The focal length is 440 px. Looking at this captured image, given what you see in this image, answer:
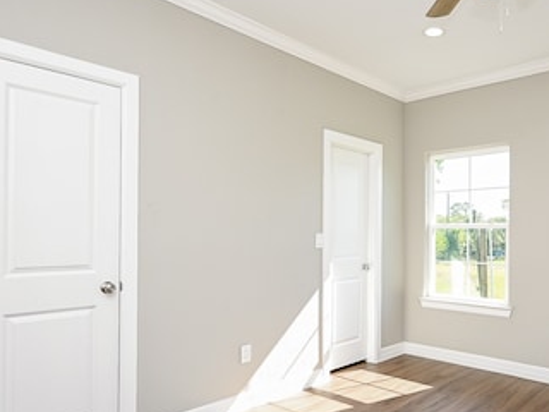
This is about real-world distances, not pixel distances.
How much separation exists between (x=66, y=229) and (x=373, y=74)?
9.48 feet

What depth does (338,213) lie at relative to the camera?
13.6 ft

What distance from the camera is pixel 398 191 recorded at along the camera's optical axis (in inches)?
181

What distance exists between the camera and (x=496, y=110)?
12.7ft

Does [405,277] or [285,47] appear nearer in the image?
[285,47]

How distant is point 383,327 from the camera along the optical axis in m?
4.33

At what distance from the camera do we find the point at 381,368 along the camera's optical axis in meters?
4.05

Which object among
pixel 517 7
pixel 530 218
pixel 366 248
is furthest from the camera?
pixel 366 248

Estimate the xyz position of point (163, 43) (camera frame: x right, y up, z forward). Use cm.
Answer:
(-63, 99, 307)

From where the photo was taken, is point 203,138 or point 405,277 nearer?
point 203,138

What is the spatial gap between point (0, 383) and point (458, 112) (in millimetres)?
3984

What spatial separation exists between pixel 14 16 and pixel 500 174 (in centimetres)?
363

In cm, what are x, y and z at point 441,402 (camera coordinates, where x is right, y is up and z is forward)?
(126, -149, 307)

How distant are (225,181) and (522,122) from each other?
2.62m

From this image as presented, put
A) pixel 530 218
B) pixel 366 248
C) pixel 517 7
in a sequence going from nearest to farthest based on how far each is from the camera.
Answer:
pixel 517 7, pixel 530 218, pixel 366 248

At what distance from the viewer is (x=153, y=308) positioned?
291 cm

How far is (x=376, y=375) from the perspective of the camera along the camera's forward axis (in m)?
3.86

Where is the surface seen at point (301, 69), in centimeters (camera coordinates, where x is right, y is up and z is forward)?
(26, 111, 377)

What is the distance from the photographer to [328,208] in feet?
12.7

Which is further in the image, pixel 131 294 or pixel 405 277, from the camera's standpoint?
pixel 405 277

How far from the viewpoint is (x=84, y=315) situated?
270 centimetres

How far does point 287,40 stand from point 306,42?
0.16 metres

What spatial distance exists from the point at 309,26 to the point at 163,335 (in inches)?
93.3
